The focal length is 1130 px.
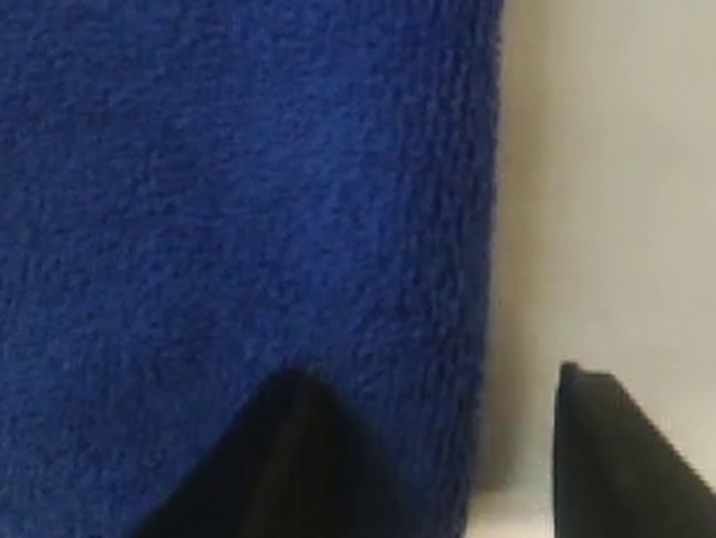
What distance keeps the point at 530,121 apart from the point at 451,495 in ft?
0.137

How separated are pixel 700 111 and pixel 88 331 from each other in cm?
7.2

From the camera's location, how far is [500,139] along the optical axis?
0.128m

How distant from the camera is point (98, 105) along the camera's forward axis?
0.125 metres

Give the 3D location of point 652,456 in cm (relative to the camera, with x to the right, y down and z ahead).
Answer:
(2.5, 1.6, 9.7)

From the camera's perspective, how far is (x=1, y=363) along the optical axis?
0.127m

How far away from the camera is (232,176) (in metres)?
0.123

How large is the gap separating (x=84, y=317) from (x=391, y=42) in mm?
45

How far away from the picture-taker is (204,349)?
12.4 centimetres

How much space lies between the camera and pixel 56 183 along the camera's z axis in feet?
0.415

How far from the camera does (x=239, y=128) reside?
0.122 m

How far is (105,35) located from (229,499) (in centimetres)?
5.7

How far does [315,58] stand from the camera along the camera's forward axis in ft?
0.390

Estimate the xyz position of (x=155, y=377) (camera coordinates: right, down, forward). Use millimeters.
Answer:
(-21, 11, 125)

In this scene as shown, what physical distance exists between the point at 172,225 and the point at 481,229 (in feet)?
0.110

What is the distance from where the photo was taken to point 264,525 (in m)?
0.088

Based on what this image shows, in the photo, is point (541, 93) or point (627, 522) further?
point (541, 93)

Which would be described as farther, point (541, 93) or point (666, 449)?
point (541, 93)

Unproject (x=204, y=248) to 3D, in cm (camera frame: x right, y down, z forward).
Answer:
(-1.6, -0.2, 12.4)
